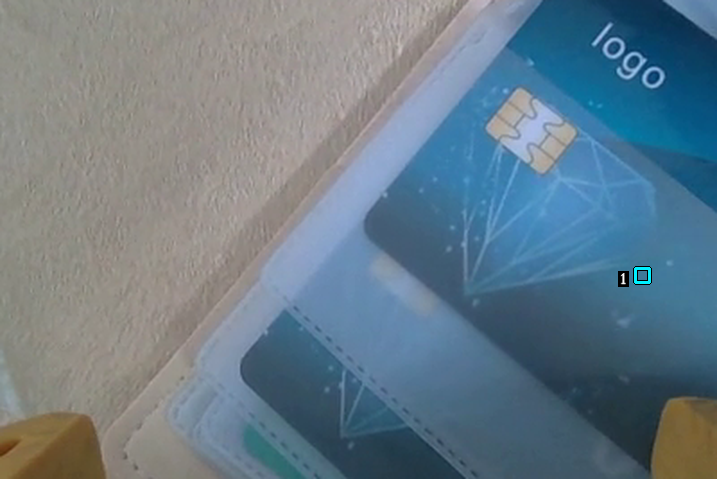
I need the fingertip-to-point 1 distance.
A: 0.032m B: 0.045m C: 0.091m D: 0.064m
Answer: B: 0.045m
